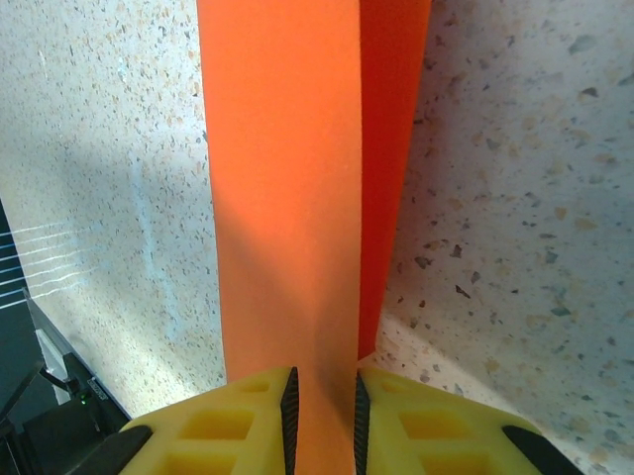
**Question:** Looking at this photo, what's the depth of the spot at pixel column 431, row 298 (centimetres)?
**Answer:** 10.0

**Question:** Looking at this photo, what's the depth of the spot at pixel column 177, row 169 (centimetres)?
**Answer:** 17.1

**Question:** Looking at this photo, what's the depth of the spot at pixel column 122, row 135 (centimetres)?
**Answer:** 20.1

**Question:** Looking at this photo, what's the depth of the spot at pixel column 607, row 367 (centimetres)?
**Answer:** 7.7

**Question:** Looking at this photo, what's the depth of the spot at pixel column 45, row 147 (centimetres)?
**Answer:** 30.7

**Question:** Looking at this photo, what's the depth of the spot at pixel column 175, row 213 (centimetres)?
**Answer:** 18.4

